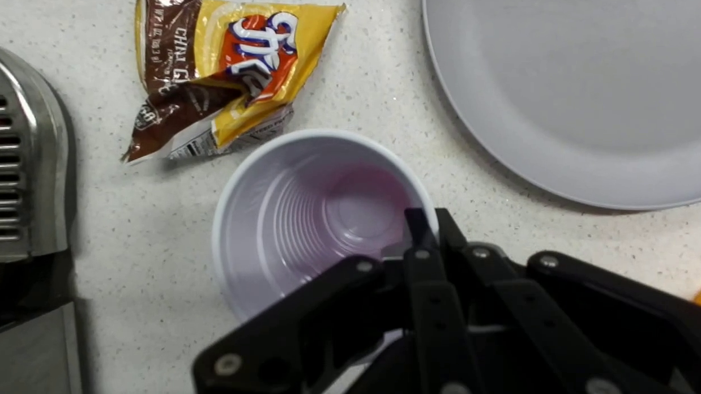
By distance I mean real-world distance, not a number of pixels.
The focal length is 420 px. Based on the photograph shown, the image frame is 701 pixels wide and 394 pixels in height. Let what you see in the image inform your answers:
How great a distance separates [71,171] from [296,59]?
18.0 cm

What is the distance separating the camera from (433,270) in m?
0.12

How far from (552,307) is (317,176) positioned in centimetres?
13.5

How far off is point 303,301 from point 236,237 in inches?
3.09

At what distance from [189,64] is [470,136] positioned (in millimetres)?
179

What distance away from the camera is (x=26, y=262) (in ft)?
0.86

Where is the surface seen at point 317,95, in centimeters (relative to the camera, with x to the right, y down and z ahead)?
(-2.2, -6.7, 27.3)

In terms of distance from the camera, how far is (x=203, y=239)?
0.29 metres

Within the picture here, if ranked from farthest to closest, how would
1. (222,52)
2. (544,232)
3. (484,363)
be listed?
(544,232) > (222,52) > (484,363)

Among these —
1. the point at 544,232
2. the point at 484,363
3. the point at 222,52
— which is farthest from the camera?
the point at 544,232

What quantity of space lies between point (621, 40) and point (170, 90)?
26.9cm

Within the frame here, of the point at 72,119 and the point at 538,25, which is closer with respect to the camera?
the point at 538,25

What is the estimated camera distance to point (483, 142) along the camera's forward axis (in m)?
0.26

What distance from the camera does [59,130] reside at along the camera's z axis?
259 millimetres

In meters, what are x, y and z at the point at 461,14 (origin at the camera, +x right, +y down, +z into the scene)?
(0.069, -0.113, 0.257)

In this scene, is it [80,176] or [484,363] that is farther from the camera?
[80,176]

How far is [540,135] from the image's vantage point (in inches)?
10.36

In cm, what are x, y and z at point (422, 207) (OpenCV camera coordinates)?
(2.8, 0.4, 15.9)

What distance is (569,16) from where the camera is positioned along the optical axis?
255mm

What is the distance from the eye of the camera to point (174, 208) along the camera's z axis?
11.31 inches

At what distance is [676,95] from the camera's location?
25.6cm

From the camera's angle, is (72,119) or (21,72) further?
(72,119)

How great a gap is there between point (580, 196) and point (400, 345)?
21.9 centimetres
